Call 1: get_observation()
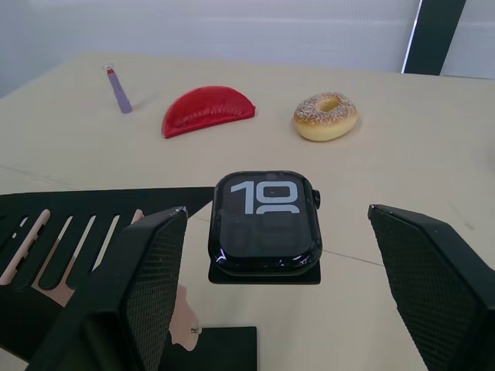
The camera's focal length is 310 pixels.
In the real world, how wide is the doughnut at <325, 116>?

~8.4 cm.

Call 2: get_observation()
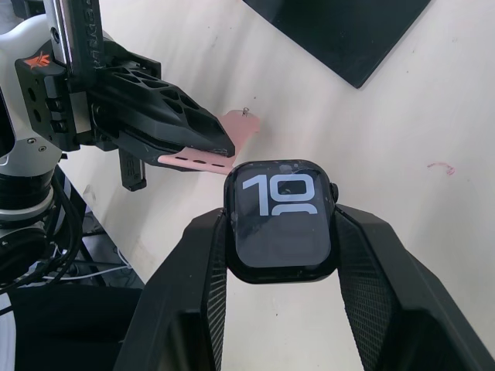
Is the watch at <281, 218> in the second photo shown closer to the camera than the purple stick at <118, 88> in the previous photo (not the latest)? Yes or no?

Yes.

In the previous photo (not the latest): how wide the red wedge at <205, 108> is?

~6.4 cm.

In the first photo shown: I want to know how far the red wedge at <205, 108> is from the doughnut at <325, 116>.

~17.7 cm.

